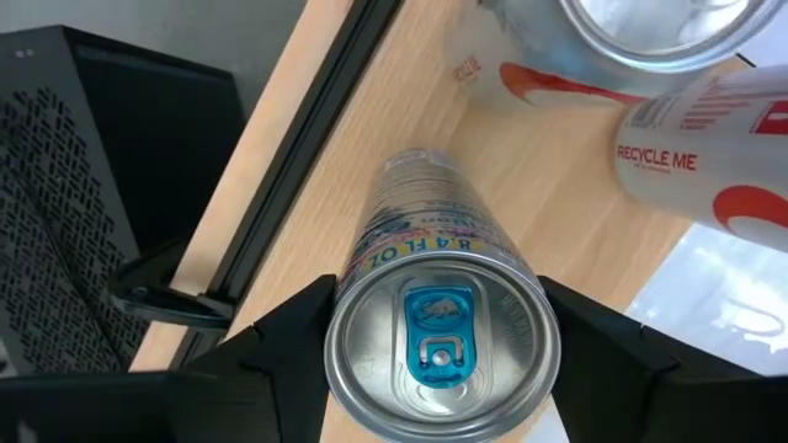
Suppose a detector swapped the horizontal pixel positions of the silver-topped can seen at (445, 345) and the slim pink-and-white can seen at (702, 143), with x growing rightward. Would the x-value it gives the silver-topped can seen at (445, 345) be too small or too large?
A: too large
B: too small
=> A
Placing cropped thumbnails of the slim pink-and-white can seen at (702, 143) and the silver-topped can seen at (445, 345) side by side in their original left-to-right order, which would be at the right end, the slim pink-and-white can seen at (702, 143) or the silver-topped can seen at (445, 345)?
A: the silver-topped can
B: the slim pink-and-white can
=> B
Suppose a radar at the camera lens pinged once. Would the echo off the slim pink-and-white can seen at (702, 143) arrive after the echo off the silver-topped can seen at (445, 345)?
A: yes
B: no
=> A
